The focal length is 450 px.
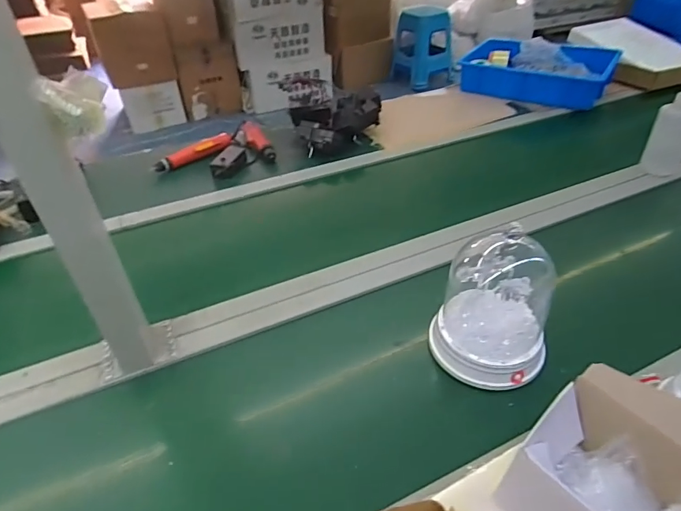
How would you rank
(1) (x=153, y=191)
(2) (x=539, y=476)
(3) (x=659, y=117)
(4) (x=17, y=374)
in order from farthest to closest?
(1) (x=153, y=191) → (3) (x=659, y=117) → (4) (x=17, y=374) → (2) (x=539, y=476)

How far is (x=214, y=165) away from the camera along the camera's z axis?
3.335ft

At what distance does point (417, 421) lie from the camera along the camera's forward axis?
65.3 cm

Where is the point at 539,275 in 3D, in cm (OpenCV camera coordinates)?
(24.2, 2.4, 54.5)

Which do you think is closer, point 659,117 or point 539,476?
point 539,476

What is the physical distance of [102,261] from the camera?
524 mm

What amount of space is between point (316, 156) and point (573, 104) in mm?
742

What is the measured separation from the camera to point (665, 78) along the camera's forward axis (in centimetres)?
118.7

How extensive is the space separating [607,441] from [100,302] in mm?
567

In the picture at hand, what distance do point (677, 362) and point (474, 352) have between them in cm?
24.8

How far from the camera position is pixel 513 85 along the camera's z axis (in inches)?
49.89

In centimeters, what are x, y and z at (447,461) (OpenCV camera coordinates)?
(13.9, 26.6, 58.1)

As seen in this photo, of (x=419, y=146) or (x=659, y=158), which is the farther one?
(x=419, y=146)

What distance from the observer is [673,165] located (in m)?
0.914

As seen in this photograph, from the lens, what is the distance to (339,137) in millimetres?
1080

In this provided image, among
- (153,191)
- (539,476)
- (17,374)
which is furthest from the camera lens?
(153,191)

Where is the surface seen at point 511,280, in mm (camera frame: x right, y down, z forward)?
(223, 32, 587)

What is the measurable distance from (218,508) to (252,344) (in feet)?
0.841

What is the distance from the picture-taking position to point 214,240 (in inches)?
37.42

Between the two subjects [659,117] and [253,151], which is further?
[253,151]

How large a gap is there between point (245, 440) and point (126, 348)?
0.265 meters

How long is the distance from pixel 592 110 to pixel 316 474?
115.6 centimetres

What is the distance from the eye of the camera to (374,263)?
76.1cm
